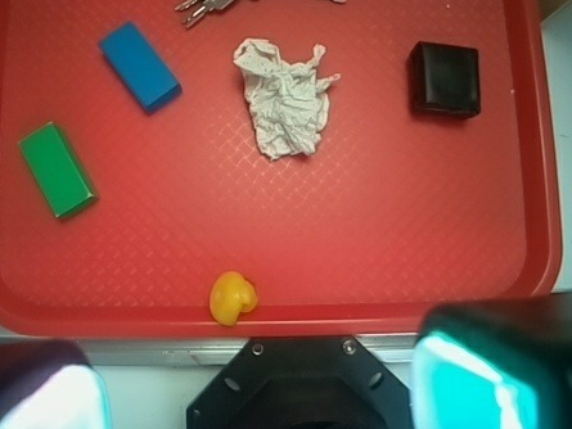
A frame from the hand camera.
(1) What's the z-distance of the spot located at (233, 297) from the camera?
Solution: Maybe 259 mm.
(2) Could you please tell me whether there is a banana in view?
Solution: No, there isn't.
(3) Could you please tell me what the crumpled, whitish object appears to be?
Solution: It appears to be a crumpled piece of paper or tissue.
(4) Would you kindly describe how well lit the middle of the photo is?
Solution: The middle of the photo is evenly and clearly lit.
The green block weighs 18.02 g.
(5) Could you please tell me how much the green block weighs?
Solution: The green block weighs 18.02 g.
